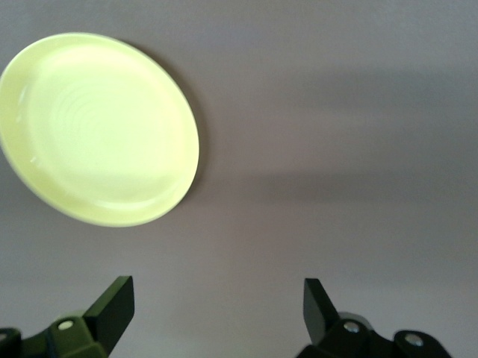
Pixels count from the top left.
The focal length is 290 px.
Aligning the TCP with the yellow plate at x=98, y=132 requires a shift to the left.
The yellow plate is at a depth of 27.6 centimeters.
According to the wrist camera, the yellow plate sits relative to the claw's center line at 9.2 centimeters up.
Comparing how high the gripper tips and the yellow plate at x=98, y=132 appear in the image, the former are lower.
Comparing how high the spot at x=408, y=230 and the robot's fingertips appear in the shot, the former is higher.
